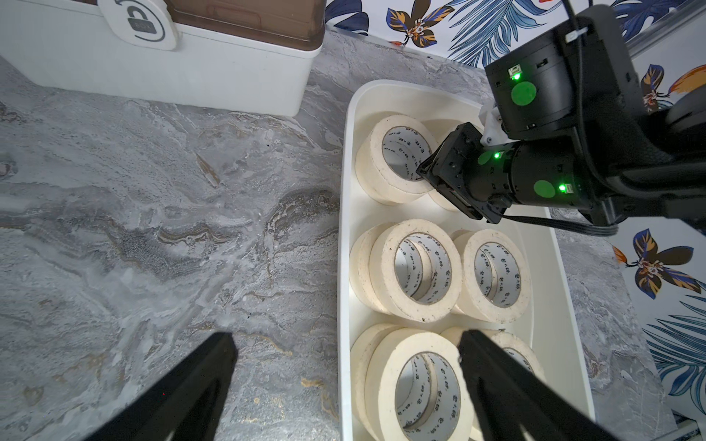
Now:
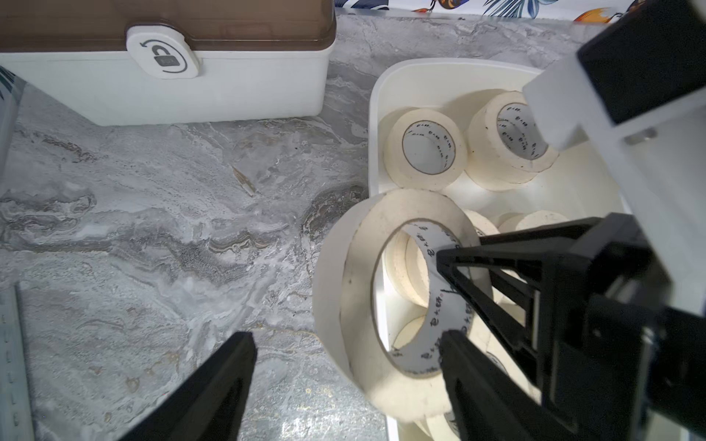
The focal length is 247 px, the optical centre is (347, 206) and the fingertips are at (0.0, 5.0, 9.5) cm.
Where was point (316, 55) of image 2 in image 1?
[302, 55]
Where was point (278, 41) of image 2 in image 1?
[267, 33]
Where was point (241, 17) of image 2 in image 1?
[231, 1]
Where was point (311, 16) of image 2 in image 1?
[302, 17]
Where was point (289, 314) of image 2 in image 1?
[243, 316]
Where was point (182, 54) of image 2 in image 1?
[161, 23]
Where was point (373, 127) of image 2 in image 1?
[349, 134]
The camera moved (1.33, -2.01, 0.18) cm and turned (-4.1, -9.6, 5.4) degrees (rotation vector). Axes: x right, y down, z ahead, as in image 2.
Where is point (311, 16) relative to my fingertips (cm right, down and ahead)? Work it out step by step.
Match in image 1: (302, 17)
Lens distortion: small
Without the rotation = (302, 17) rotated by (4.1, 9.6, -5.4) degrees = (323, -4)
Disparity in y = -4 - 16 = -20 px
Pixels from centre = -4 - 206 = -210 px
Depth = (focal length · move down - pixels from centre · move ahead) / disparity = (247 · (-2.01) - (-210) · 0.18) / (-20) = (-496.47 - (-37.8)) / (-20) = -458.67 / (-20) = 22.9 cm
Right of the camera ≈ -3.3 cm
Down from the camera ≈ -16.5 cm
From the fingertips = (right, down, depth) - fingertips = (-3.3, -16.5, 22.9) - (0.0, 5.0, 9.5) = (-3.3, -21.5, 13.4) cm
Would closing now pinch that exact spot? no
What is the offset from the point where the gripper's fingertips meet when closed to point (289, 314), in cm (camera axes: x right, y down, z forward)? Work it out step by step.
Match in image 1: (243, 316)
Lens distortion: small, but non-square pixels can throw off triangulation
Estimated depth ≈ 31.1 cm
Right of the camera ≈ -7.3 cm
Down from the camera ≈ 12.7 cm
From the fingertips = (right, down, depth) - fingertips = (-7.3, 12.7, 31.1) - (0.0, 5.0, 9.5) = (-7.3, 7.7, 21.6) cm
Would closing now pinch that exact spot? no
